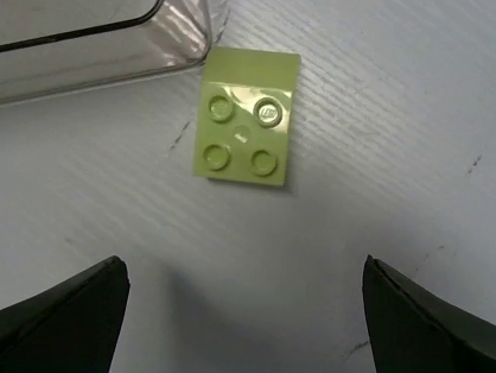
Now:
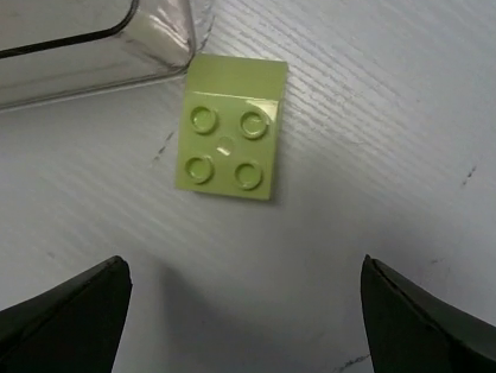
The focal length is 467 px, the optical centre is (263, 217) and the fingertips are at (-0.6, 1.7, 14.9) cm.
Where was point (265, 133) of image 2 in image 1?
[280, 121]
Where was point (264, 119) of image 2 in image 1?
[278, 108]
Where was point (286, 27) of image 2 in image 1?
[299, 22]
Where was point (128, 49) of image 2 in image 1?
[152, 39]
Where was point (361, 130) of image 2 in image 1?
[370, 120]
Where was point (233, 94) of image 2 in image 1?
[249, 84]
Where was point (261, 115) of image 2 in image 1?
[276, 104]
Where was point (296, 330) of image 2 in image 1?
[304, 317]
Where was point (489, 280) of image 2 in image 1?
[493, 267]
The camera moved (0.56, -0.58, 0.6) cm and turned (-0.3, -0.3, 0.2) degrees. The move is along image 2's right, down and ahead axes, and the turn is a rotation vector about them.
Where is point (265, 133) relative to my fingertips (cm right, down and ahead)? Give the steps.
Match in image 1: (280, 121)
Lens distortion: small
Corrected for the turn = (280, 121) rotated by (0.3, 0.3, -0.2) degrees = (282, 118)
Parallax in x = 282 - 265 = 17 px
Pixels from centre = 282 - 263 = 19 px
Depth = (focal length × move right - pixels from centre × move ahead) / parallax = (467 × 0.56 - 19 × 0.6) / 17 = (261.52 - 11.4) / 17 = 250.12 / 17 = 14.7 cm
Right of the camera = (x - centre x) × depth / focal length = (265 - 263) × 14.7 / 467 = 0.1 cm
Down from the camera = (y - centre y) × depth / focal length = (133 - 217) × 14.7 / 467 = -2.6 cm
Offset = (right, down, depth) - fingertips = (0.1, -2.6, 14.7) - (-0.6, 1.7, 14.9) = (0.7, -4.3, -0.2) cm
Would the fingertips close on that exact spot? no
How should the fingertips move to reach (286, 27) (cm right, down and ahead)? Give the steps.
Match in image 1: (299, 22)
Lens distortion: small
Corrected for the turn = (299, 22) rotated by (0.3, 0.3, -0.2) degrees = (301, 19)
Parallax in x = 301 - 286 = 15 px
Pixels from centre = 301 - 263 = 38 px
Depth = (focal length × move right - pixels from centre × move ahead) / parallax = (467 × 0.56 - 38 × 0.6) / 15 = (261.52 - 22.8) / 15 = 238.72 / 15 = 15.9 cm
Right of the camera = (x - centre x) × depth / focal length = (286 - 263) × 15.9 / 467 = 0.8 cm
Down from the camera = (y - centre y) × depth / focal length = (27 - 217) × 15.9 / 467 = -6.5 cm
Offset = (right, down, depth) - fingertips = (0.8, -6.5, 15.9) - (-0.6, 1.7, 14.9) = (1.4, -8.2, 1.0) cm
Would the fingertips close on that exact spot? no
